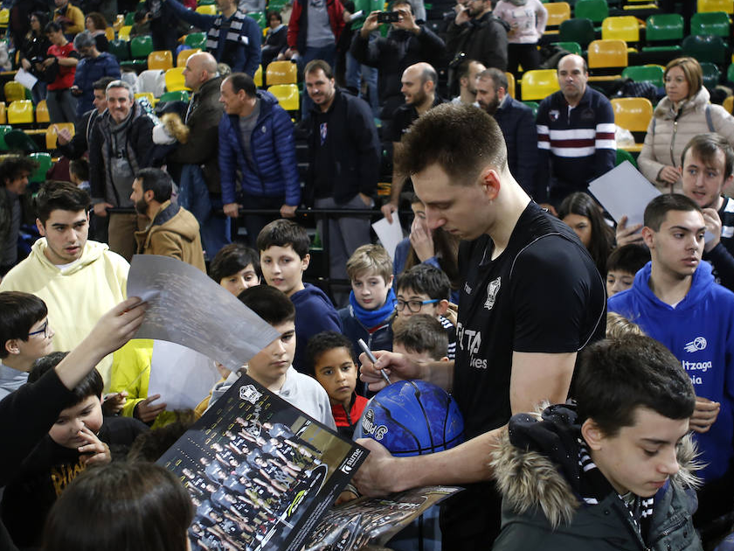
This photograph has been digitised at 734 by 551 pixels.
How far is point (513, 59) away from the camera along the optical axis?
9264mm

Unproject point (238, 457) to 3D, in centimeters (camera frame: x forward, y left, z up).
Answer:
(189, 27, -38)

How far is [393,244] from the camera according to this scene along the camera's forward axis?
5.65 meters

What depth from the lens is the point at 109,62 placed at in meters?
10.1

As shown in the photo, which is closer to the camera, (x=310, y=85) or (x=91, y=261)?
(x=91, y=261)

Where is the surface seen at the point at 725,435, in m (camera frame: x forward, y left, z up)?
(3.12, -1.30, -0.58)

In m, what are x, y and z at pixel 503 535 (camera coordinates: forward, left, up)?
(1.81, -0.28, -0.53)

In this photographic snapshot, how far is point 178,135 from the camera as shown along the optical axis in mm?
7074

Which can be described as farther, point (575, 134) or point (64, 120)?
point (64, 120)

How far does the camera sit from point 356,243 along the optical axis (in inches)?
246

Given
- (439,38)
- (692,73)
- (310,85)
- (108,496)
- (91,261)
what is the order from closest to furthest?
(108,496)
(91,261)
(692,73)
(310,85)
(439,38)

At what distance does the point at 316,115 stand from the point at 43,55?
7.83 m

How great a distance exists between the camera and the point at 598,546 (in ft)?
5.75

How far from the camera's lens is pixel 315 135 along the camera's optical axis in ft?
22.1

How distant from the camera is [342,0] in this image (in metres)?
10.5

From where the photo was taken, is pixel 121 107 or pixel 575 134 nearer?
pixel 575 134

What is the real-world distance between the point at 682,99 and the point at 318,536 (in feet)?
13.8

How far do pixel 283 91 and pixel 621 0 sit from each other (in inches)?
198

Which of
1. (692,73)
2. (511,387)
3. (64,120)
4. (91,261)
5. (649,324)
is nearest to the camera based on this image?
(511,387)

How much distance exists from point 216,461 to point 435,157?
83 centimetres

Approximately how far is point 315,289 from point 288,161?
2567 mm

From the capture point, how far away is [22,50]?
14.3 meters

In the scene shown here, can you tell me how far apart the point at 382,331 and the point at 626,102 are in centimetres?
456
